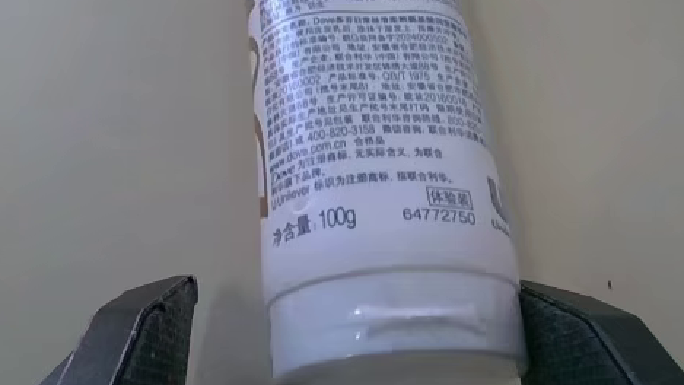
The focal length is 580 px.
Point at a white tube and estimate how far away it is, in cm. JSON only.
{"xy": [391, 279], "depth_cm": 8.1}
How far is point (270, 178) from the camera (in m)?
0.096
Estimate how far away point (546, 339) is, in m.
0.083
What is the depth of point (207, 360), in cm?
11.2
